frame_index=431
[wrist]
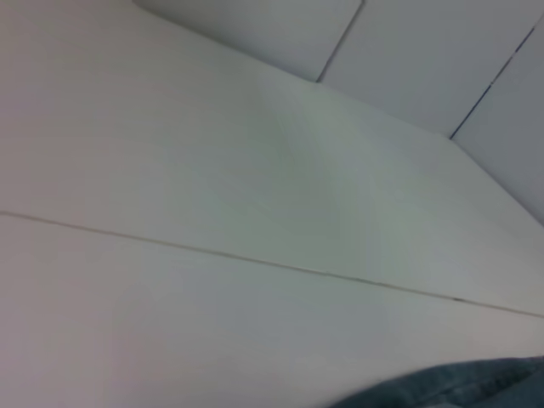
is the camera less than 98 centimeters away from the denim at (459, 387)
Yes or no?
Yes

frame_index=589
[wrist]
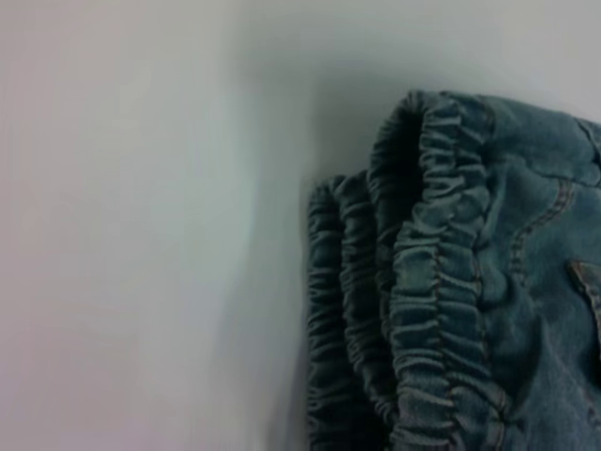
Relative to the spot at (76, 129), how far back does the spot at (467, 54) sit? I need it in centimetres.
11.8

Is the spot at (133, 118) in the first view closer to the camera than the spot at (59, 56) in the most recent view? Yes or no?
No

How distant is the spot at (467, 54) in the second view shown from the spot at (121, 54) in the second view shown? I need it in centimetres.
17.9

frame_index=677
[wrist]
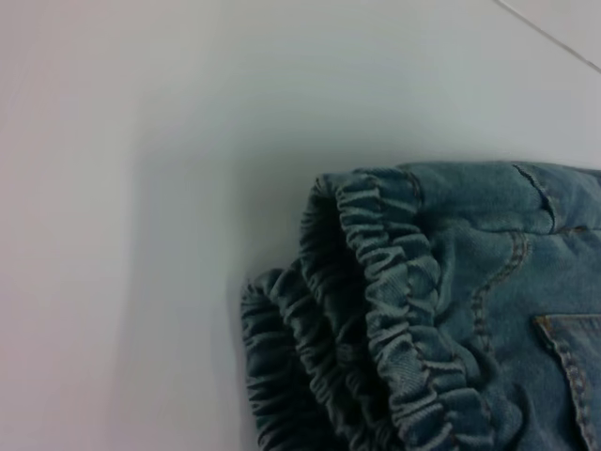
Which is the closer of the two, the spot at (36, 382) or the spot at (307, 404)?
spot at (36, 382)

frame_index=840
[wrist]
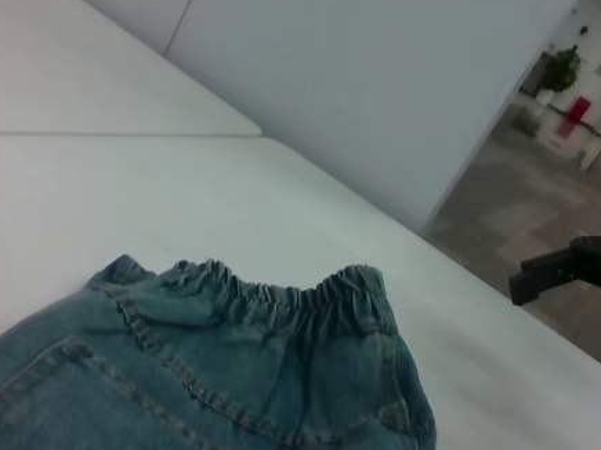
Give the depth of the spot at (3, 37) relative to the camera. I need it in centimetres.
77.5

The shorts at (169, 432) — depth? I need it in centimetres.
35.4

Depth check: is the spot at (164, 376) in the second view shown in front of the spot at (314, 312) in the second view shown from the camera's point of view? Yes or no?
Yes

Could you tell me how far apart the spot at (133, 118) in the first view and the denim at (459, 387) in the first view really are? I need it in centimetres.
38.2

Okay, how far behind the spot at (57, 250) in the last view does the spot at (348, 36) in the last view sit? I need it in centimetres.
43.3

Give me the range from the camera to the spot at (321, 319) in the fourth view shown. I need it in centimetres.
43.9

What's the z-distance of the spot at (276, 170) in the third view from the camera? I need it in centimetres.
22.7

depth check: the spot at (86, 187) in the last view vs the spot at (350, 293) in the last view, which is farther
spot at (86, 187) in the last view

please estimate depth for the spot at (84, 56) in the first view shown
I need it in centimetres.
58.9

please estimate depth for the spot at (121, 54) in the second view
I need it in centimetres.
18.3

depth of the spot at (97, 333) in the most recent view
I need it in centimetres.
36.0

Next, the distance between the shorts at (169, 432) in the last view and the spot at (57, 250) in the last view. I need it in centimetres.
16.8

